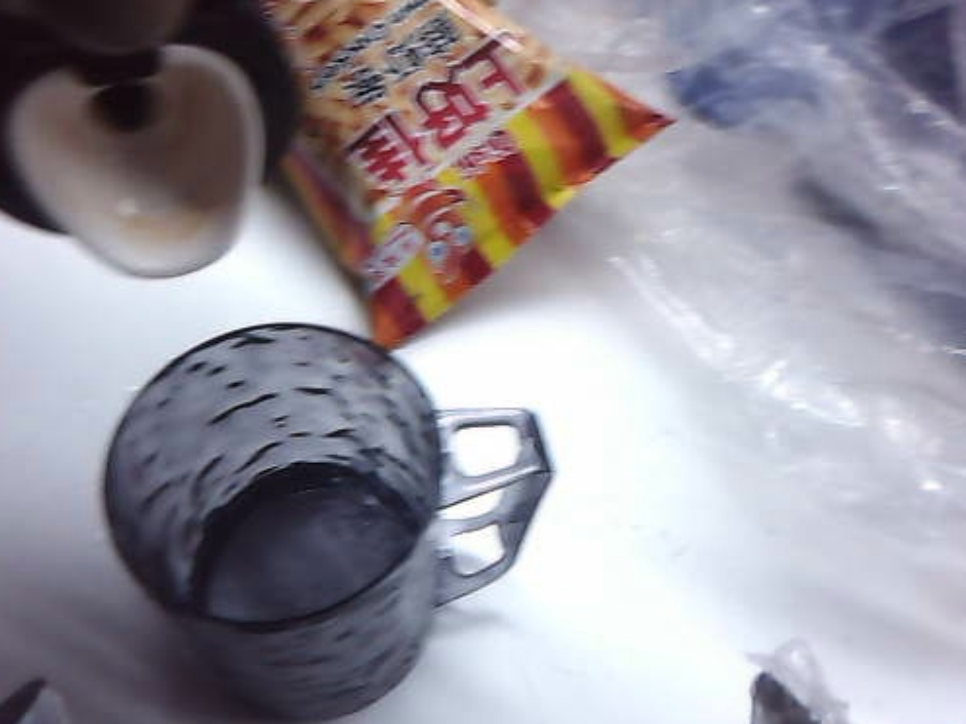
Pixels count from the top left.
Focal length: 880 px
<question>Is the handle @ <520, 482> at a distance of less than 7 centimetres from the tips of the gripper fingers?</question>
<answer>Nope.</answer>
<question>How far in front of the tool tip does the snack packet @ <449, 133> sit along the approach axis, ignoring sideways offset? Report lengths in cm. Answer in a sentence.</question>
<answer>Only counting the approach direction, the snack packet @ <449, 133> is forward of the fingertip plane by 25.2 centimetres.</answer>
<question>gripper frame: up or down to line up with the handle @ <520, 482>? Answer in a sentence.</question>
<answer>For pointing at the handle @ <520, 482>, the required vertical shift in the gripper frame is down.</answer>
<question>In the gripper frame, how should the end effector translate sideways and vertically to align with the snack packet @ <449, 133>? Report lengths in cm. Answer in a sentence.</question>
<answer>The in-plane displacement from the gripper axis to the snack packet @ <449, 133> amounts to 1.1 centimetres to the left and 2.5 centimetres down.</answer>
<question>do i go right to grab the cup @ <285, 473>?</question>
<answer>Nope.</answer>
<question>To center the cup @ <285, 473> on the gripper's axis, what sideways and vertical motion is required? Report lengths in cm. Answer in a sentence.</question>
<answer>The alignment correction needed for the cup @ <285, 473> in the gripper frame is 5.7 centimetres to the left and 9.9 centimetres down.</answer>
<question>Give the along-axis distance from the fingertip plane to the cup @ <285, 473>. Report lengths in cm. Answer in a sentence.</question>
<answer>The gripper's remaining advance to be level with the cup @ <285, 473> is 14.9 centimetres.</answer>
